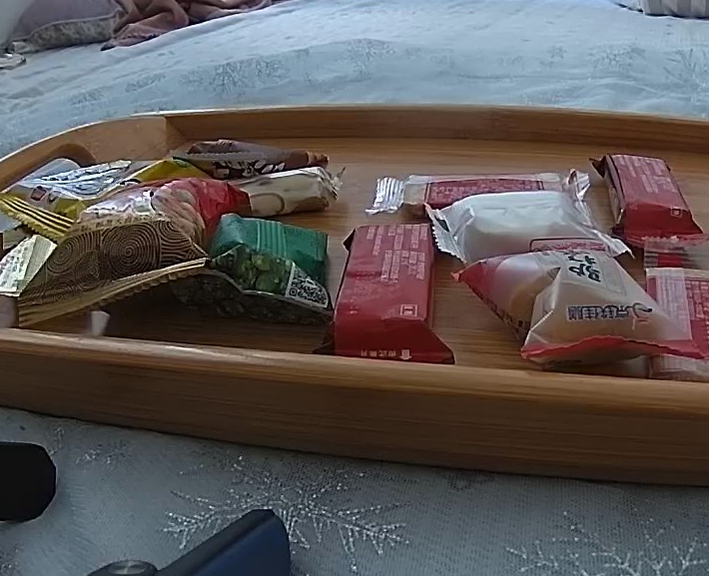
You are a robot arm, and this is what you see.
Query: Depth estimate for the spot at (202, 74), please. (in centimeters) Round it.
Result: approximately 55 centimeters
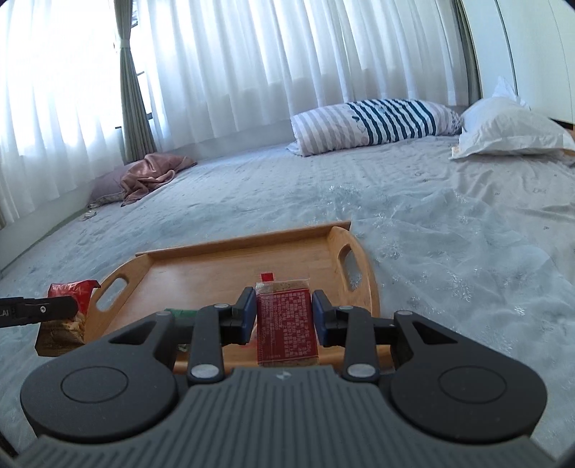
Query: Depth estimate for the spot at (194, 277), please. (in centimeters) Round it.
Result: approximately 37 centimeters
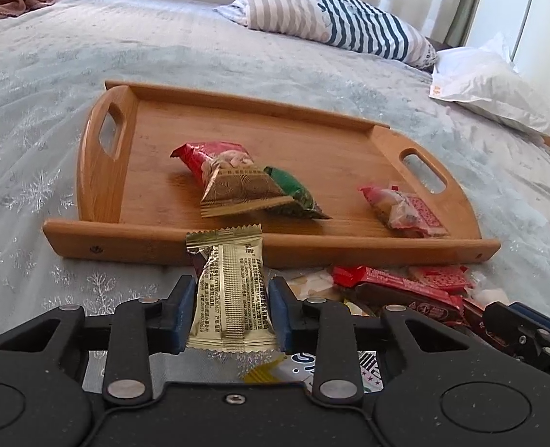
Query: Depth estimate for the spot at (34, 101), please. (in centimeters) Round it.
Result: approximately 31 centimeters
